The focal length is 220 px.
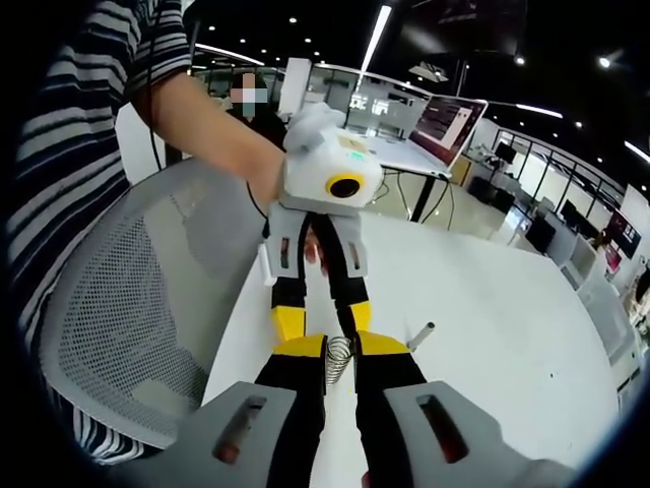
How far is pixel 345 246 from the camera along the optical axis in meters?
0.19

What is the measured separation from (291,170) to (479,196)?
203.46 inches

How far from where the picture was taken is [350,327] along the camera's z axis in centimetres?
16.5

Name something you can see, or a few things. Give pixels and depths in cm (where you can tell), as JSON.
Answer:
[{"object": "spring", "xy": [337, 361], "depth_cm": 11.6}, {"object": "grey mesh chair", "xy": [132, 337]}]

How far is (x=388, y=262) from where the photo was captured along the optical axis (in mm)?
400

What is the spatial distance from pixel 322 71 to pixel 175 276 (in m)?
5.57

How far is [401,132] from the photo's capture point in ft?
14.92

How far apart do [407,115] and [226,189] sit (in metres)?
5.32

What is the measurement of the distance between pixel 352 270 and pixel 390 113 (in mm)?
5357

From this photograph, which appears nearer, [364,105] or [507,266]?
[507,266]

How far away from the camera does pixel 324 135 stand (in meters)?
0.14

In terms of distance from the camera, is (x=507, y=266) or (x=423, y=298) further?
(x=507, y=266)

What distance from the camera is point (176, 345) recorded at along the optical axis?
0.18 metres

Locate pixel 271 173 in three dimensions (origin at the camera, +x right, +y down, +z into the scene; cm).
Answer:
(-6.1, -6.8, 20.4)

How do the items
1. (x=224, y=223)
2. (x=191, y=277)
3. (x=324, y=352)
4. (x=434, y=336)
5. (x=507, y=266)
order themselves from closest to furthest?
(x=324, y=352) < (x=191, y=277) < (x=434, y=336) < (x=224, y=223) < (x=507, y=266)

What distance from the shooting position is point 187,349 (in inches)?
7.47

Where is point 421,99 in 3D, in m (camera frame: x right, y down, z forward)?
(2.157, -3.421, 4.038)

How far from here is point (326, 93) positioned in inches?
169.53
